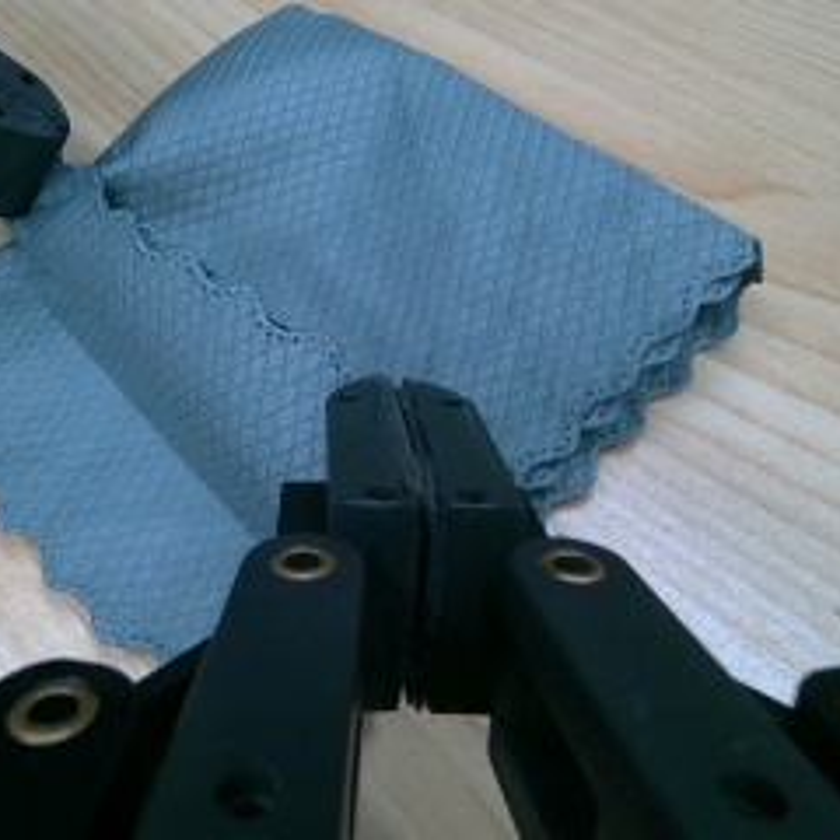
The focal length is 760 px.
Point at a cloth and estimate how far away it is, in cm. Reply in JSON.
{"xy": [334, 225], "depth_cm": 13.7}
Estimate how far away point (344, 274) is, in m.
0.135
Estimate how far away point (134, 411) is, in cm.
13.4
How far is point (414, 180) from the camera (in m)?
0.134
